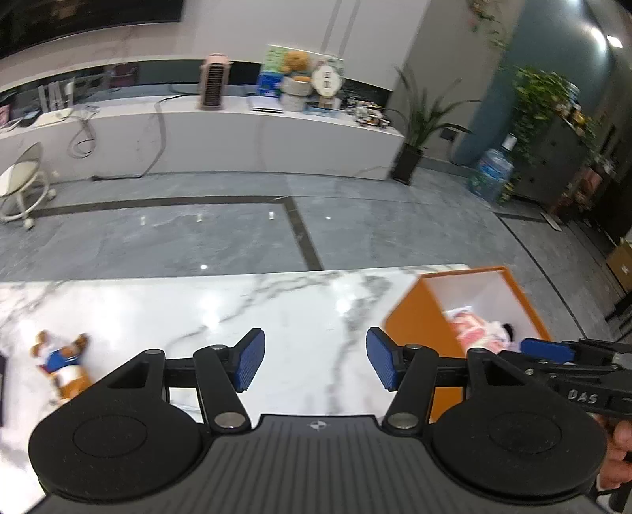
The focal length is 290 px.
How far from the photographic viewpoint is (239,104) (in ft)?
3.87

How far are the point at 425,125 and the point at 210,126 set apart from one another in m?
1.16

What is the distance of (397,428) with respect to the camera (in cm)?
5.9

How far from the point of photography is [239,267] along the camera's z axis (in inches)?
37.54

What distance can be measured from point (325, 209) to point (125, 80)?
1.21m

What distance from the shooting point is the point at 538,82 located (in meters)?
1.41

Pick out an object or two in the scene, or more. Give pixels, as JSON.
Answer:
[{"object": "small bear toy", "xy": [63, 365]}]

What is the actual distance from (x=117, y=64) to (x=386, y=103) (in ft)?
4.90

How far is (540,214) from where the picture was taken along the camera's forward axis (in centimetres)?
242.5

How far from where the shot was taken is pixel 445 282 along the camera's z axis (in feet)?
1.25

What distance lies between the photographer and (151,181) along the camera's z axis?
112.5cm

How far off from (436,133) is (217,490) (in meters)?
2.21

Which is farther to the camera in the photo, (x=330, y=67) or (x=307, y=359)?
(x=330, y=67)

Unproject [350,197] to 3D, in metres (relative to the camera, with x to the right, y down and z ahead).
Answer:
(0.161, -0.332, 1.427)

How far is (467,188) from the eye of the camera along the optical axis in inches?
80.60

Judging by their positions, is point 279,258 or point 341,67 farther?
point 341,67

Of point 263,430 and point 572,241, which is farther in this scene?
point 572,241

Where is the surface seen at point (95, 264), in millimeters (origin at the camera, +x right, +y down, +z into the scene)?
(-738, -3, 781)
